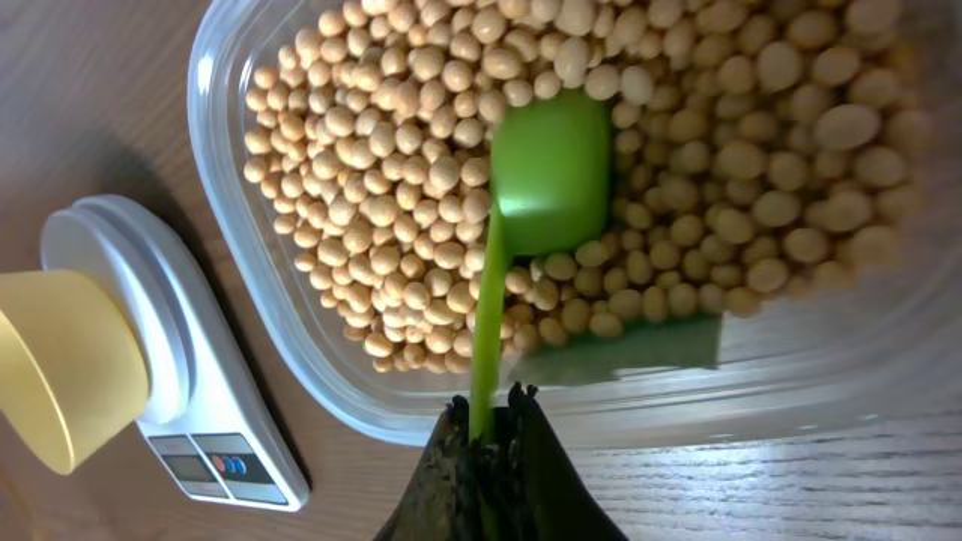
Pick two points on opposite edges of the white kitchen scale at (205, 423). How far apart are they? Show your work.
Physical size ≈ 21.5 cm
Edges: (82, 200), (262, 507)
Apparent size = √((262 - 82)² + (507 - 200)²) = 356 px
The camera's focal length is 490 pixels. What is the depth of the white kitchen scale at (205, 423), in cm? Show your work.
Distance from the camera = focal length · physical size / apparent size = 490 · 21.5 / 356 = 29.6 cm
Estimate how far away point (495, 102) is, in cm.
10.4
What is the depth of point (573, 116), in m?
0.10
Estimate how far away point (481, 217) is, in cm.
11.3
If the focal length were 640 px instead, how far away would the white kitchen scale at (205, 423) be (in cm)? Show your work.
Distance from the camera = focal length · physical size / apparent size = 640 · 21.5 / 356 = 38.7 cm
